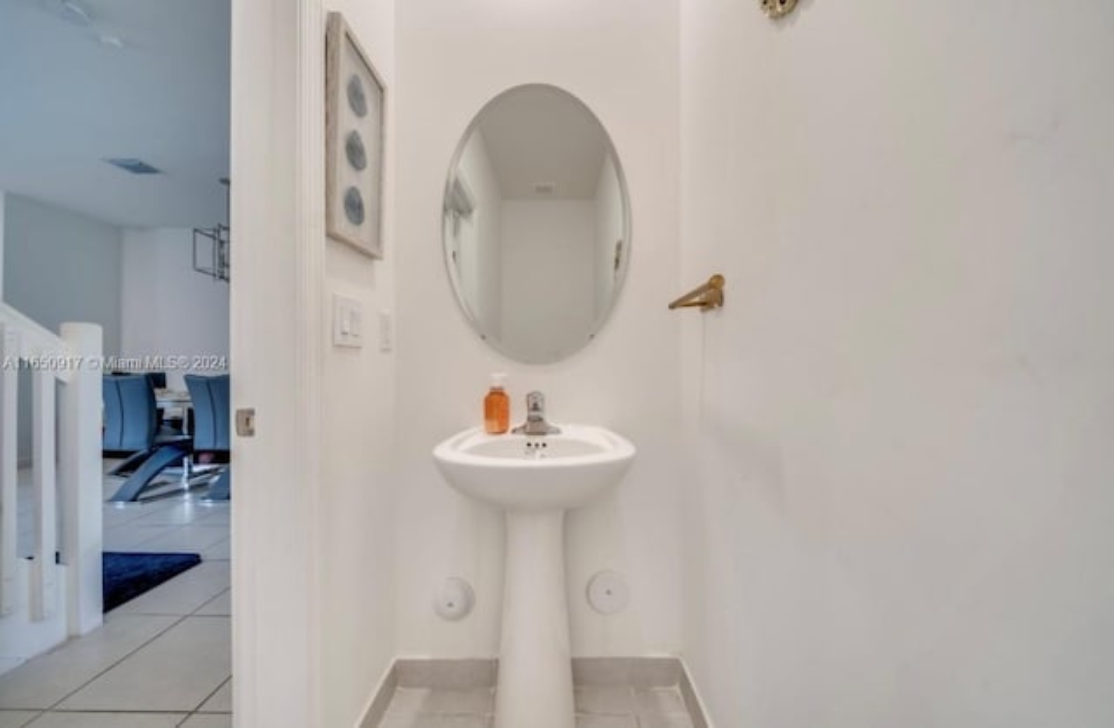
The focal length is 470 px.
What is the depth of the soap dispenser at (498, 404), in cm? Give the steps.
Edges: (496, 373), (496, 434)
Real size: about 17.6 cm
Apparent size = 434 - 373 = 61 px
Distance = focal length * real size / apparent size = 470 * 17.6 / 61 = 135.6 cm
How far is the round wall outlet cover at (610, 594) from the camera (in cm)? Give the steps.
Edges: (606, 569), (606, 614)
Real size: about 13.5 cm
Apparent size = 614 - 569 = 45 px
Distance = focal length * real size / apparent size = 470 * 13.5 / 45 = 141.0 cm
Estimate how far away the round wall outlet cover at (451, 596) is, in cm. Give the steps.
Edges: (454, 576), (454, 621)
Real size: about 13.4 cm
Apparent size = 621 - 576 = 45 px
Distance = focal length * real size / apparent size = 470 * 13.4 / 45 = 140.0 cm
